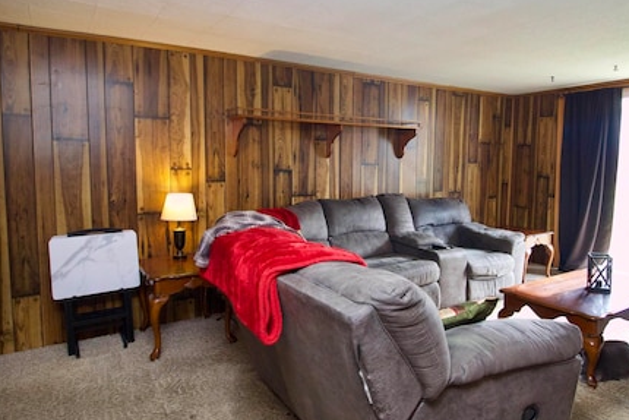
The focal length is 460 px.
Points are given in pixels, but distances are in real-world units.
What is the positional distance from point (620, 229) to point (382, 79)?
10.3 feet

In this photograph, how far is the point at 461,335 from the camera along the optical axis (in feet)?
5.45

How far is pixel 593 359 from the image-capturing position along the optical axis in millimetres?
2491

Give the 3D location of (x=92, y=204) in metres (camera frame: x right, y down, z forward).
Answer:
(-1.60, -0.05, 3.57)

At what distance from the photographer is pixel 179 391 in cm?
274

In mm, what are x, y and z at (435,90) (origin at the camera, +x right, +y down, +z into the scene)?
(1389, -1372, 5064)

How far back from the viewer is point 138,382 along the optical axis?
2.87m

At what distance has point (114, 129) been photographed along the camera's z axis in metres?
3.57

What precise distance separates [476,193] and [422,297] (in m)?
4.50

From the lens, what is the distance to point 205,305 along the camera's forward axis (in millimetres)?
3975

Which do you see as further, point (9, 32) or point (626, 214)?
point (626, 214)

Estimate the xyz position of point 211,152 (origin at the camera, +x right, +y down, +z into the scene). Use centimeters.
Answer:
(-84, -48, 391)

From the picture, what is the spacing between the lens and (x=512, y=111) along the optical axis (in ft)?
18.3

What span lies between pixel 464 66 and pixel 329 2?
1999mm

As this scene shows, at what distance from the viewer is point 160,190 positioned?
3.75 meters

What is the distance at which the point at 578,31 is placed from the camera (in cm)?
284

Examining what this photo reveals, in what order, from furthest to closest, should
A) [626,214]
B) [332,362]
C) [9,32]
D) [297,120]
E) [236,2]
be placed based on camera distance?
[626,214] → [297,120] → [9,32] → [236,2] → [332,362]

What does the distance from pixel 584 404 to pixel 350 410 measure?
61.7 inches

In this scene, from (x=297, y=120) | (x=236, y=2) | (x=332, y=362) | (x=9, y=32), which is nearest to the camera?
(x=332, y=362)

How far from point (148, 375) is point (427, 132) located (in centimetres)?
364

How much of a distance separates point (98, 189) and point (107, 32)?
3.66 ft

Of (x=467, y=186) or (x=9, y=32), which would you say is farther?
(x=467, y=186)

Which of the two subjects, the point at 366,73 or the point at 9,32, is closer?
the point at 9,32
